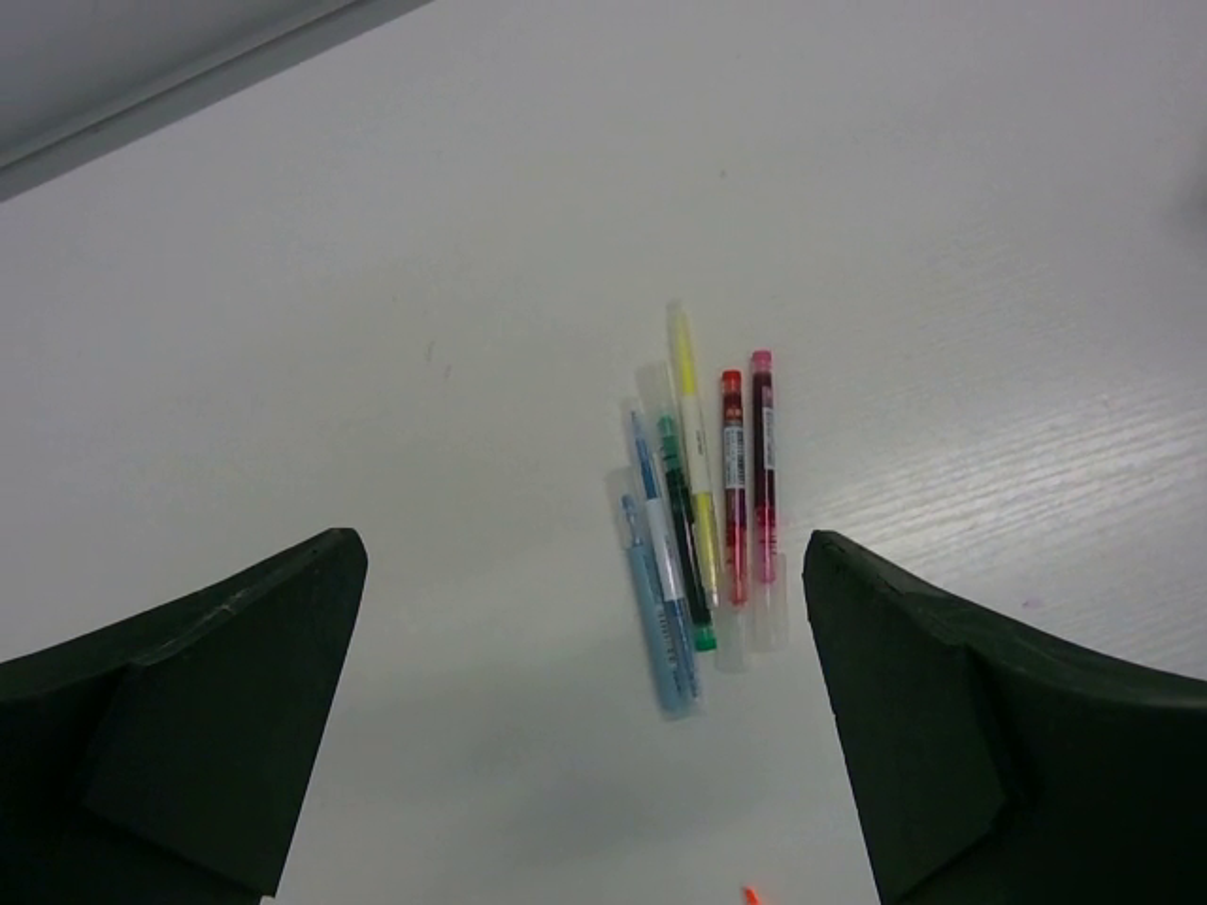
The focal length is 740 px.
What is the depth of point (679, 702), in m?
0.333
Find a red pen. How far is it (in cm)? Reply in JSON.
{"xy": [730, 381], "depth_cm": 35.3}
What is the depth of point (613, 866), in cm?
32.8
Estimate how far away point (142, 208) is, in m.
0.458
